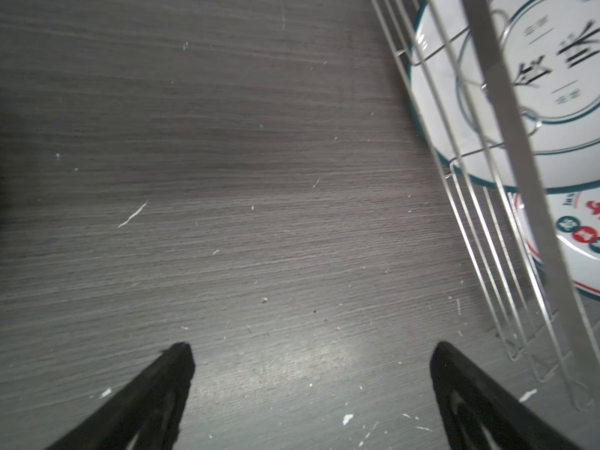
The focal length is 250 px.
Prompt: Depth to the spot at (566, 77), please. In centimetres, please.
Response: 15.5 centimeters

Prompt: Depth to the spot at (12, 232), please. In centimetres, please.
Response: 16.7 centimeters

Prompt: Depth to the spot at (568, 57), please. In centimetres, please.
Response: 15.1 centimeters

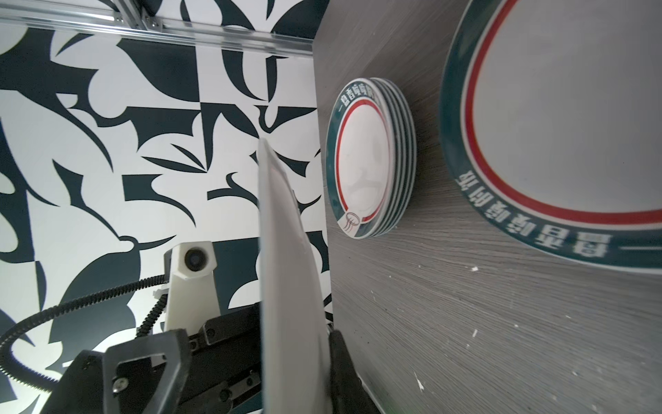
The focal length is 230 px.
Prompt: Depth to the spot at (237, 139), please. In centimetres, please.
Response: 60.3 centimeters

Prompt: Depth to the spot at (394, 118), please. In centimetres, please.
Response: 23.6 centimeters

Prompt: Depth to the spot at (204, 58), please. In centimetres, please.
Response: 58.0 centimeters

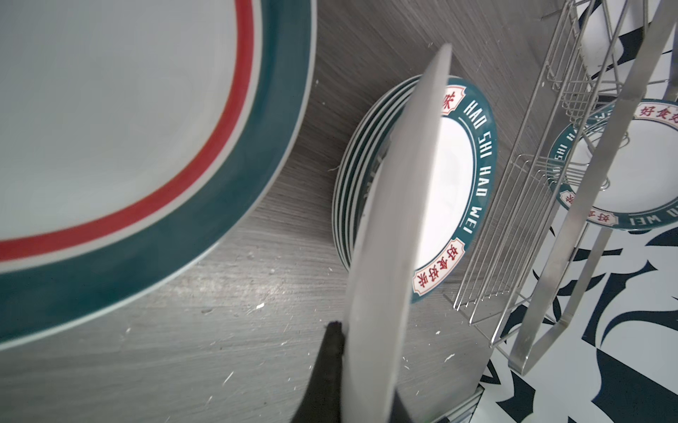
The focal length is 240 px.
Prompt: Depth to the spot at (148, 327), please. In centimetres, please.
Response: 13.9 centimeters

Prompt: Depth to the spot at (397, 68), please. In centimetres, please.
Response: 18.7 centimeters

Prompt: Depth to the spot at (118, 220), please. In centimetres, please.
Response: 8.9 centimeters

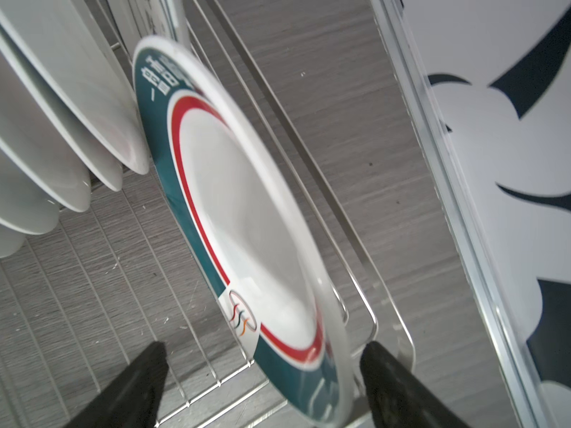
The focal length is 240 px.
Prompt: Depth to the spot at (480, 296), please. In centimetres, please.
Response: 25.8 centimeters

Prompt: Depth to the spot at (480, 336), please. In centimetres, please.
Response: 24.9 centimeters

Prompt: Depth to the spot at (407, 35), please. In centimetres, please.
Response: 33.0 centimeters

